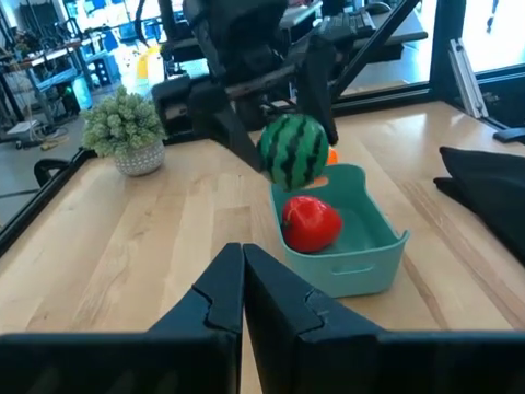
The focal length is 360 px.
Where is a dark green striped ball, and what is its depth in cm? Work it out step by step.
Position in the image: (292, 143)
Edges: (283, 115), (305, 185)
Size in pixels = √((305 − 283)² + (185 − 115)²) = 73 px
Real size ≈ 5.7 cm
Distance = focal length × real size ÷ size in pixels = 360 × 5.7 ÷ 73 = 28.1 cm
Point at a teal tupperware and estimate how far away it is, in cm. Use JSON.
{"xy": [351, 269], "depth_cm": 28.7}
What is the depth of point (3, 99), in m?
3.90
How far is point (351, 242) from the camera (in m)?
0.37
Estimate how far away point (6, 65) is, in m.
3.62
